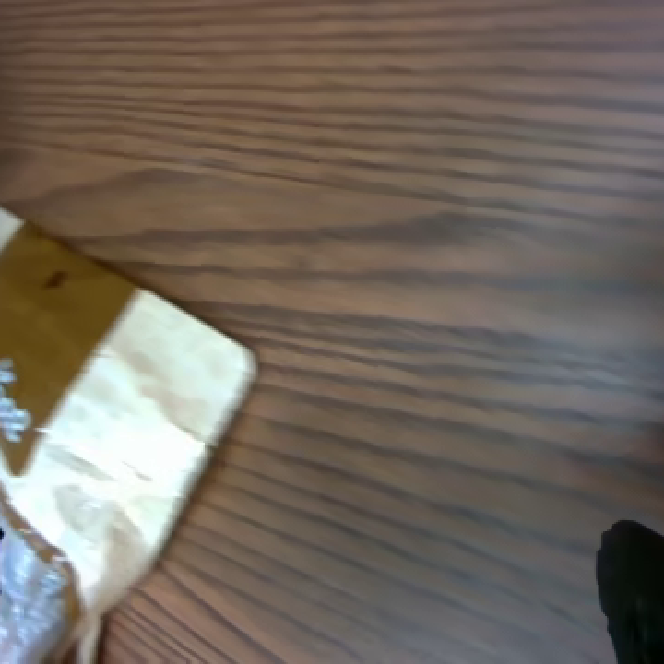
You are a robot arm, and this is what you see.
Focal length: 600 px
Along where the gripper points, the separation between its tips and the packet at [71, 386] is 8.7 centimeters.
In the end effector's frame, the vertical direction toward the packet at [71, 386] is down.
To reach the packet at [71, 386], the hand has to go left.
